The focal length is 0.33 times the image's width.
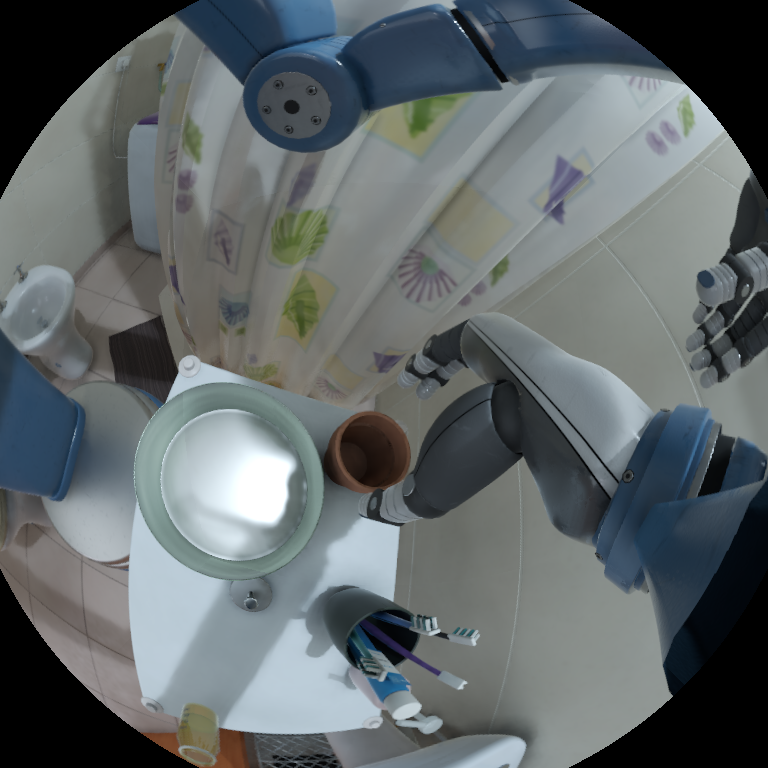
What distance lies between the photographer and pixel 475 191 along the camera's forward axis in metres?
0.270

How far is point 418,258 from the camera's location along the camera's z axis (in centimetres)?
39.3

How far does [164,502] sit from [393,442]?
0.990 ft

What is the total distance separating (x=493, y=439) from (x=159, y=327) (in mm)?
1280

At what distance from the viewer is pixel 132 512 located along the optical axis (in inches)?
13.90

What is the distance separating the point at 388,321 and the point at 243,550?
18.31 inches

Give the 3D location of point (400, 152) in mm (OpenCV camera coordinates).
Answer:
(23, -328, 258)

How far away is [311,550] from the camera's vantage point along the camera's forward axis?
0.268m

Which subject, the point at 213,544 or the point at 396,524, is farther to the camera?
the point at 213,544

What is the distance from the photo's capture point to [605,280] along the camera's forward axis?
316 mm

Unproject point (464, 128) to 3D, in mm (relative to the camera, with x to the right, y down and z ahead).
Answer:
(104, -329, 201)

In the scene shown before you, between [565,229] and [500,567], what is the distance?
1.992 feet

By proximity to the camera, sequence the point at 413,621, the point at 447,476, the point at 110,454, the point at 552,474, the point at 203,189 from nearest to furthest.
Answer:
the point at 552,474 < the point at 447,476 < the point at 413,621 < the point at 203,189 < the point at 110,454

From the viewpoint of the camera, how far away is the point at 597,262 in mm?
333

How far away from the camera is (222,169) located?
23.8cm

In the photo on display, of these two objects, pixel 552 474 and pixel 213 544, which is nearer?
pixel 552 474

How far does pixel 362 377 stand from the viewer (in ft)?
2.333

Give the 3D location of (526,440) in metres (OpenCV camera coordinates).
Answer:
(0.052, 0.020, 0.082)

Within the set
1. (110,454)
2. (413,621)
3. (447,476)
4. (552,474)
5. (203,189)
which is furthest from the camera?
(110,454)

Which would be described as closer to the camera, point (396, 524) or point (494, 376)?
point (494, 376)

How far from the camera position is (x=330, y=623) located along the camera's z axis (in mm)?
183

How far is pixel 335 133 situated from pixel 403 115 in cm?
18.8

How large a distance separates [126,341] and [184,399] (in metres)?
1.043
